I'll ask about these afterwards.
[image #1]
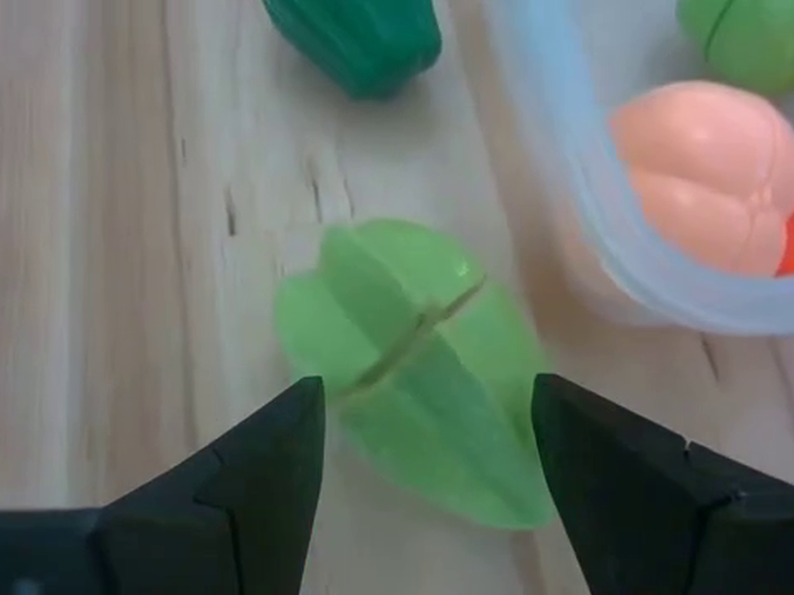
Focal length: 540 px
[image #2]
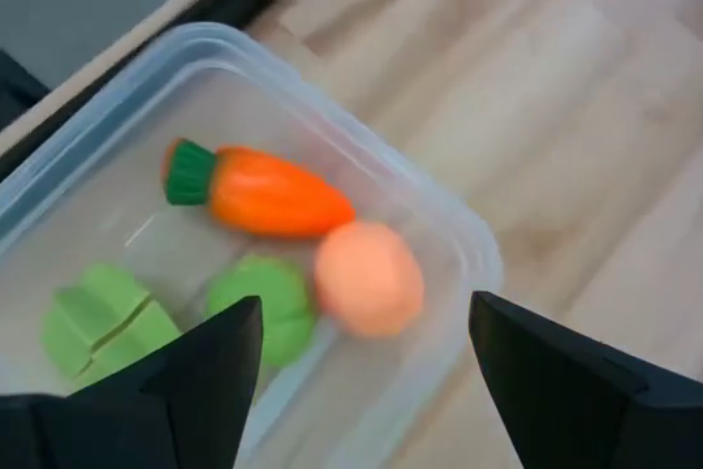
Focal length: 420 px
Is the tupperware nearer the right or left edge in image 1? right
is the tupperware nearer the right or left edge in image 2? left
